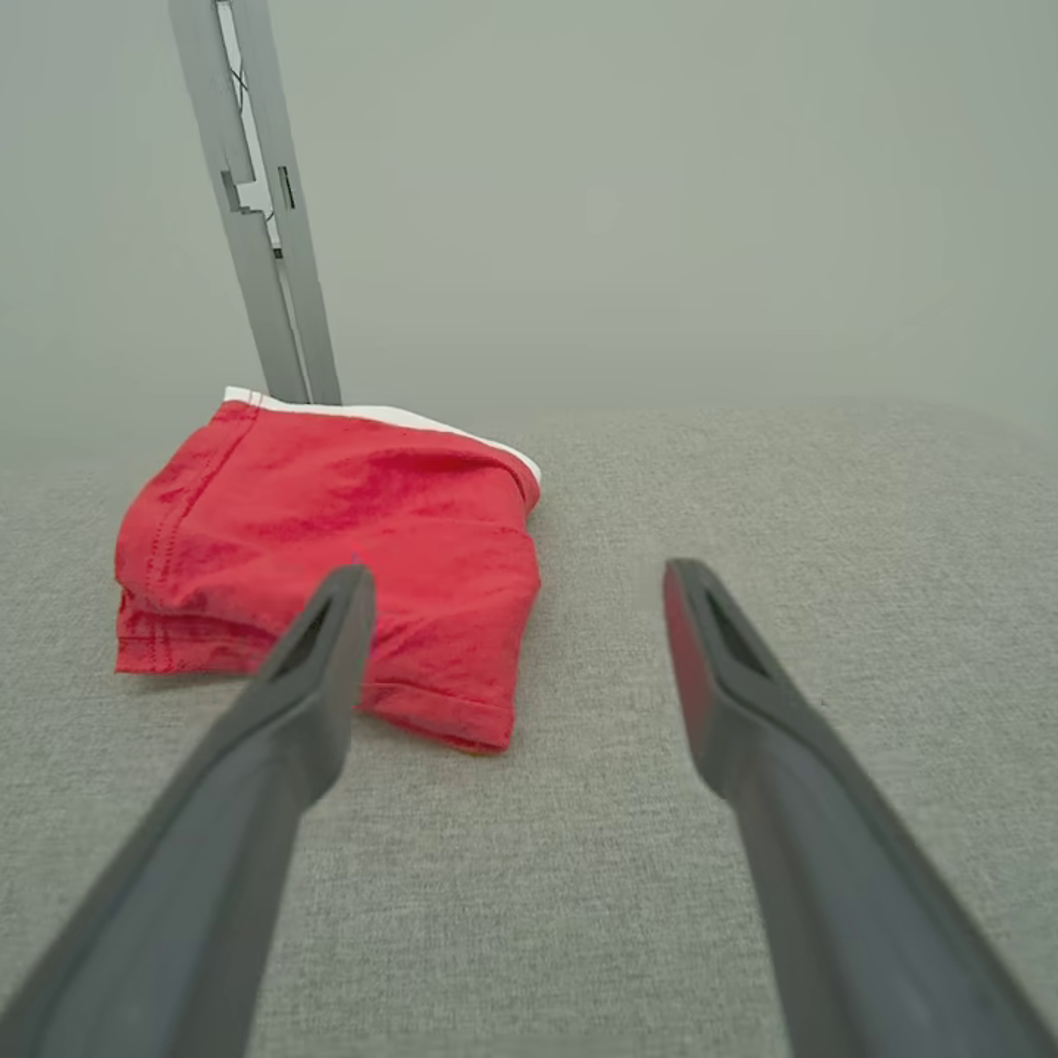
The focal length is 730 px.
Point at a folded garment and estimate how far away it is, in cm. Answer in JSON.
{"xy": [331, 498], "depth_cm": 29.8}
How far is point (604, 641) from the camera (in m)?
0.277
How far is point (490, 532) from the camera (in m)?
0.281
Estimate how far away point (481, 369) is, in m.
0.752
